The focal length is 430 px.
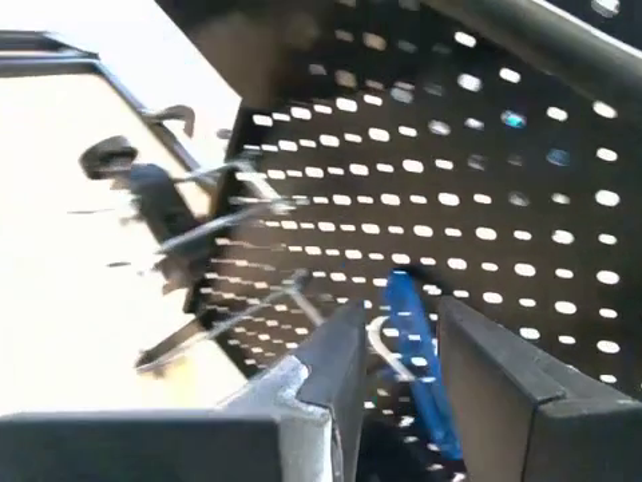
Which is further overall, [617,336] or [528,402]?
[617,336]

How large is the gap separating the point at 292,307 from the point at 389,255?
117 millimetres

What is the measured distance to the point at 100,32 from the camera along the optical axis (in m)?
0.703

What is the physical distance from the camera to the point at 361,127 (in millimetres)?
236

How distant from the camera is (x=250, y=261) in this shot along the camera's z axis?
36.2 cm

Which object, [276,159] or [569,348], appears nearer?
[569,348]

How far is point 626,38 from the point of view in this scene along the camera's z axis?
0.143 meters

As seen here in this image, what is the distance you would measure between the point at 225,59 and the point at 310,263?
5.54 inches

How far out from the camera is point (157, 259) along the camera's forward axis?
0.794ft

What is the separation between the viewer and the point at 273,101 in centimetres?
25.9

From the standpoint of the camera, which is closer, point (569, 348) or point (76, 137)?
point (569, 348)

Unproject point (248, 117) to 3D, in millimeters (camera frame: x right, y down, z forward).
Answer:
(-46, -80, 285)

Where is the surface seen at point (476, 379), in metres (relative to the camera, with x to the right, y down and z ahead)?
(0.028, 0.025, 0.076)

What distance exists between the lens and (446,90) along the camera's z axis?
0.643ft

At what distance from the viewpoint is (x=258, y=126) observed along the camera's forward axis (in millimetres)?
285

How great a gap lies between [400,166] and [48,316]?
36.1cm

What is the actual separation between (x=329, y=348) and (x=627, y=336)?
170mm

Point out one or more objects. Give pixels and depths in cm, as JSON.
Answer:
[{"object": "blue-handled hex key", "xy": [412, 355], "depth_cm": 25.0}]
